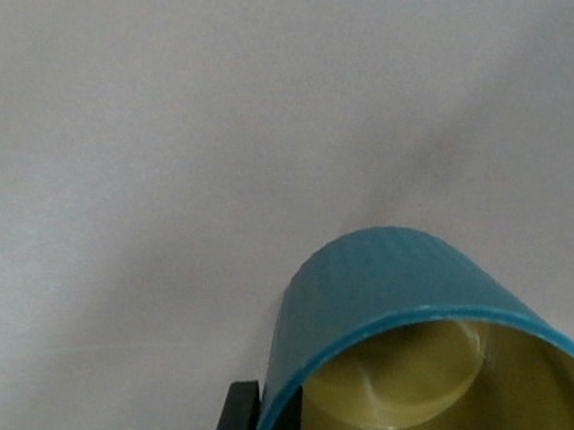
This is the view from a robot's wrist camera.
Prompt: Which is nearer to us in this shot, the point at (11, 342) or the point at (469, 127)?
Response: The point at (469, 127).

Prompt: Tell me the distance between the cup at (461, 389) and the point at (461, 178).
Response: 8.0 cm.

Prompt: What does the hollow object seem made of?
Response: Probably plastic

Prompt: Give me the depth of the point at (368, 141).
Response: 24.0 cm.

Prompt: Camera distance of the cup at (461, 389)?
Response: 21.3 cm.

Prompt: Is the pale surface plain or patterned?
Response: Mostly plain, with soft shadows

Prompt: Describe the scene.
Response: A cup-like object, blue on the outside and yellowish inside, lies tilted at the lower right, partly out of frame. Small black parts, likely the gripper, show at the bottom edge by its rim. The rest of the view is a plain, pale greyish surface with soft shadows.

